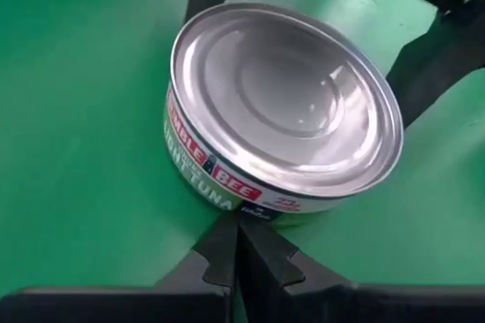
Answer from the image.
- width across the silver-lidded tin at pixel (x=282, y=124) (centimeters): 8
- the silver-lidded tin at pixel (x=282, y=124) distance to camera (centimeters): 10
